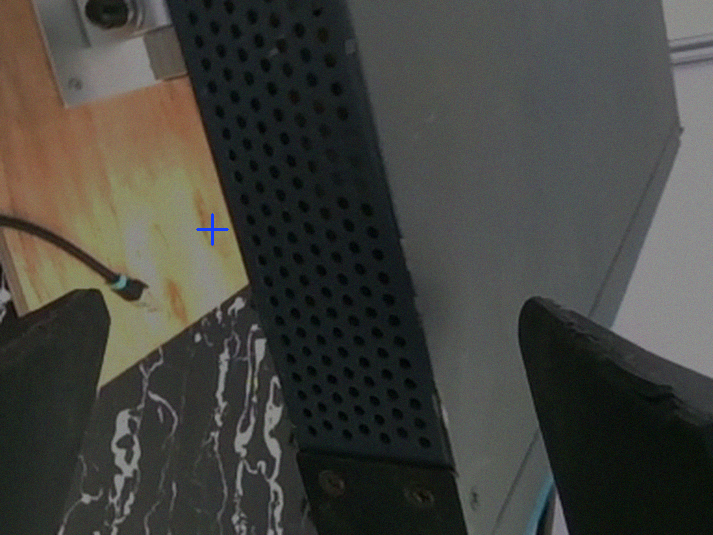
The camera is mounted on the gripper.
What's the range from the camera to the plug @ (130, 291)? ~468 mm
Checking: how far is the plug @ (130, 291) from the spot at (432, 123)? ~355 mm
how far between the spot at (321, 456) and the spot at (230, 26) ~101 mm
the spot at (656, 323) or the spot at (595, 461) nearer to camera the spot at (595, 461)
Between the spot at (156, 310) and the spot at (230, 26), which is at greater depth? the spot at (156, 310)
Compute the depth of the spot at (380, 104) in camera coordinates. ~137 mm
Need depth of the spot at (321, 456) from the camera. ~176 mm
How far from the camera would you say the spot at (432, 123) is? ~157 mm
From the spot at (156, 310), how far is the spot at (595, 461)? ~418 mm
